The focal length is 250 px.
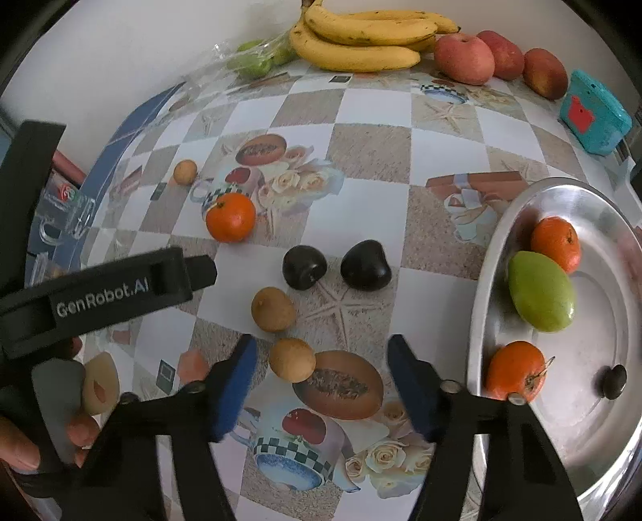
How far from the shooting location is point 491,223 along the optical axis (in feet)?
0.446

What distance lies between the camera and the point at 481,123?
159mm

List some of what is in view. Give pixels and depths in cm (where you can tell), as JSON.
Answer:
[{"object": "orange", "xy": [231, 216], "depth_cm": 15.4}, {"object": "teal box", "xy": [593, 116]}, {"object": "green mango", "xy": [542, 296]}, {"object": "small dark fruit", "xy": [615, 376]}, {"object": "steel plate", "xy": [482, 320], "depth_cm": 9.4}]

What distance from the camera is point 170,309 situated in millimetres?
175

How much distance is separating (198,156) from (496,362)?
12.51 inches

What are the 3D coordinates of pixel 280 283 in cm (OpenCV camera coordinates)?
(-2.6, 0.5, 15.9)

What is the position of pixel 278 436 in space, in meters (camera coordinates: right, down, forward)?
(-0.025, 0.099, 0.127)

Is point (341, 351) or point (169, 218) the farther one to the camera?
point (169, 218)

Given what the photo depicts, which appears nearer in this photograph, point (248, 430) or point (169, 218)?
point (248, 430)

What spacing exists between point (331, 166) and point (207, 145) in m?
0.158

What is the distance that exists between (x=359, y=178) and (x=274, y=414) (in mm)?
170

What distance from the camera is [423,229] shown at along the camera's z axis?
14.7 cm

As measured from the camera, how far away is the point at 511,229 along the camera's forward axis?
10.3 cm

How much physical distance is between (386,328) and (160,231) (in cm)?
22.4

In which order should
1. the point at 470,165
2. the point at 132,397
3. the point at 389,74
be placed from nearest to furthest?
the point at 132,397, the point at 470,165, the point at 389,74

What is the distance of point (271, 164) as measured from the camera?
0.193m

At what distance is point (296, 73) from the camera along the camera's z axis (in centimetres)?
24.6

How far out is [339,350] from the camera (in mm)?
138
